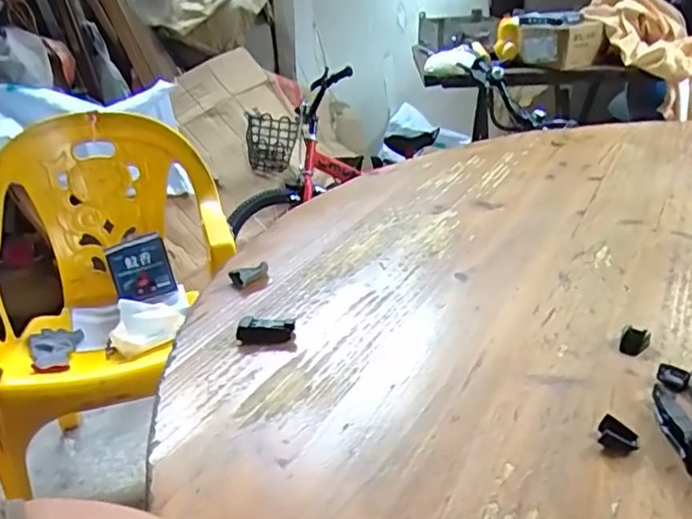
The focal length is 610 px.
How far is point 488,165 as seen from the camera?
35.74 inches

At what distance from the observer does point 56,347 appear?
1.327m

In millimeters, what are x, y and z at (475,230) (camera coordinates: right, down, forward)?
(143, -32, 678)

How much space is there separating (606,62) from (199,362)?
2141 millimetres

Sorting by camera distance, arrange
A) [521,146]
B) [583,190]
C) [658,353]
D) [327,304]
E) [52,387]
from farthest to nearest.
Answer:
[52,387] > [521,146] > [583,190] > [327,304] > [658,353]

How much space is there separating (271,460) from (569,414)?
193 millimetres

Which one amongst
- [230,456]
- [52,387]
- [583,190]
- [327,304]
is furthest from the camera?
[52,387]

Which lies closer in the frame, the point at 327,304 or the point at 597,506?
the point at 597,506

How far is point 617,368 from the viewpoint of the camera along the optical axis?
435 millimetres

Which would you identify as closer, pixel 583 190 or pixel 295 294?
pixel 295 294

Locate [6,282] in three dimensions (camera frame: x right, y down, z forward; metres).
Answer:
(-1.293, 0.087, 2.326)

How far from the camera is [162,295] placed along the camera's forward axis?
62.50 inches

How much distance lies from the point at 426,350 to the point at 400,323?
1.75 inches

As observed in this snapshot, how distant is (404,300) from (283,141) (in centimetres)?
192.9

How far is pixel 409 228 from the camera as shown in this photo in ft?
2.282

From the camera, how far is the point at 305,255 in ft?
2.113

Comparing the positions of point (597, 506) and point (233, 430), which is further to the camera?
point (233, 430)

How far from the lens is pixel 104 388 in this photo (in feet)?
3.995

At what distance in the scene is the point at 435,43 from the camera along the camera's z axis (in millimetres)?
2667

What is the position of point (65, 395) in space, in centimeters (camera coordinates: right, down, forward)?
(-56.1, 27.1, 122.2)

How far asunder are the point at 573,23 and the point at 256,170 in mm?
1301

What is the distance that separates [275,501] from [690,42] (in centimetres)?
237.9

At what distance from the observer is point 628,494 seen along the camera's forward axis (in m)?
0.334
